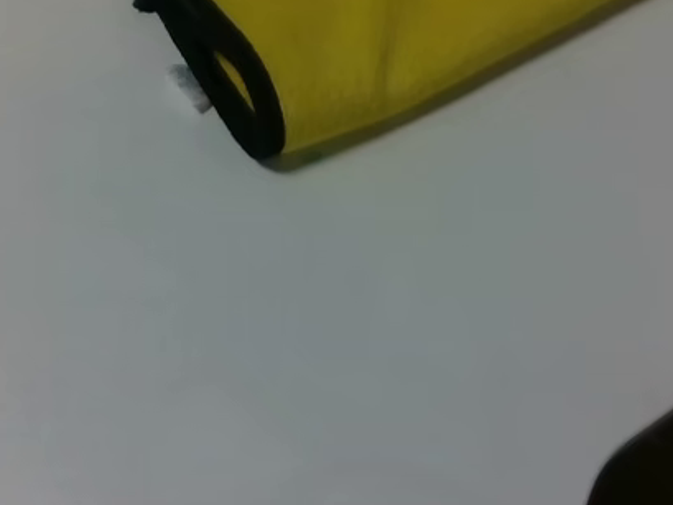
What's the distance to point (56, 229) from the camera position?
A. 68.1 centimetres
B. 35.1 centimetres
B

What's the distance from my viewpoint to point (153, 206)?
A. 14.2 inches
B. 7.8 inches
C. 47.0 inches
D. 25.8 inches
A

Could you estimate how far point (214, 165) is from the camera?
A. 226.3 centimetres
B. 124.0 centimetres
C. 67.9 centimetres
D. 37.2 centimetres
D

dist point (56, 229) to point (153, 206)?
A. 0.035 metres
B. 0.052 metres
A

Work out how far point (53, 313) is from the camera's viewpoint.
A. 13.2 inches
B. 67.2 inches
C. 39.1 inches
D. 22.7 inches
A

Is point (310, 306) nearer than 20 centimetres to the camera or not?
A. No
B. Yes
A

